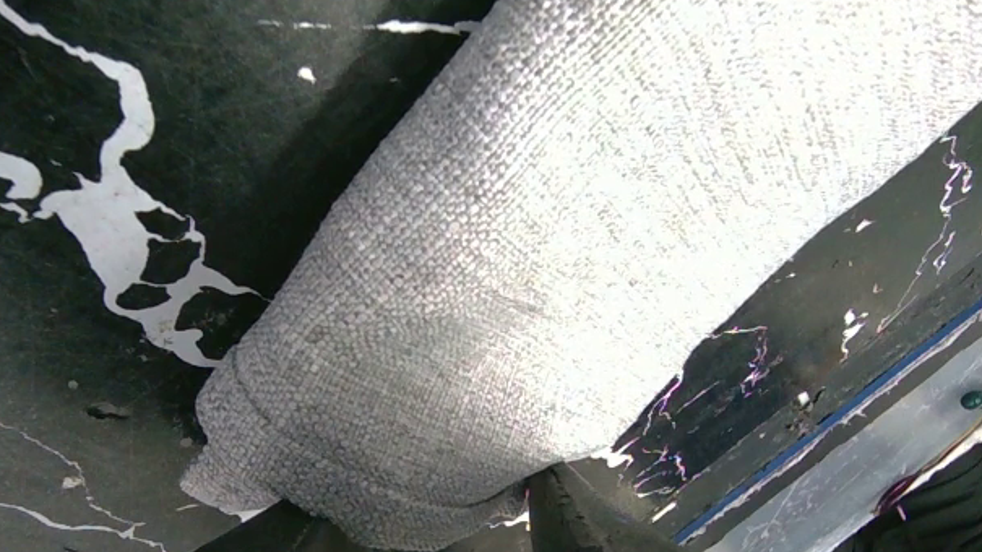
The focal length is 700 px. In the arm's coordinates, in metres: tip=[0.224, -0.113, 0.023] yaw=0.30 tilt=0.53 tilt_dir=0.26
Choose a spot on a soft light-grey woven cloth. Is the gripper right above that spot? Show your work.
Soft light-grey woven cloth: pixel (661, 117)
Going straight down, the gripper lands at: (426, 423)
Error right in the picture ≈ 0.028 m
Error up in the picture ≈ 0.076 m
Picture right, in the arm's axes = (cos(yaw), sin(yaw)) = (cos(0.30), sin(0.30)) = (0.955, 0.296)
Picture up, in the arm's axes = (-sin(yaw), cos(yaw)) = (-0.296, 0.955)
Move = error right × picture right + error up × picture up = 0.028 × (0.955, 0.296) + 0.076 × (-0.296, 0.955) = (0.004, 0.081) m
Goal = tip + move = (0.224, -0.113) + (0.004, 0.081) = (0.228, -0.032) m
Length of the move = √(0.004² + 0.081²) = 0.081 m
Lined up (within 0.02 m)? 0.081 ≥ 0.02, so no
